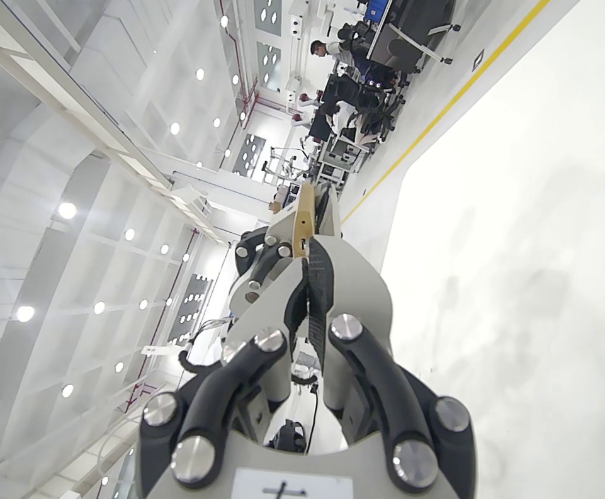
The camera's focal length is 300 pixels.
Quick one: depth of the spot at pixel (286, 123)? No need to be exact. Answer in a sentence.
Answer:
The spot at pixel (286, 123) sits about 6.2 meters away.
0.034 meters — is the spot at pixel (204, 455) closer than that to the camera? Answer yes or no.
Answer:
no
Relative to the camera, is the spot at pixel (1, 495) nearer than the spot at pixel (94, 413)? Answer yes or no.
Answer:
yes
The spot at pixel (41, 357) or the spot at pixel (465, 294), which one's closer? Tell me briefly.
Answer:
Looks like the spot at pixel (465, 294).
How far is the spot at pixel (172, 265) from where the picture was taken? No need to be exact. Answer in a sentence.
Answer:
Its depth is about 6.1 meters.
How much distance lies between the spot at pixel (94, 413) and the spot at pixel (1, 495), point to point? No need to be exact. Tell me briefly.
Answer:
Roughly 1.7 meters in a straight line.
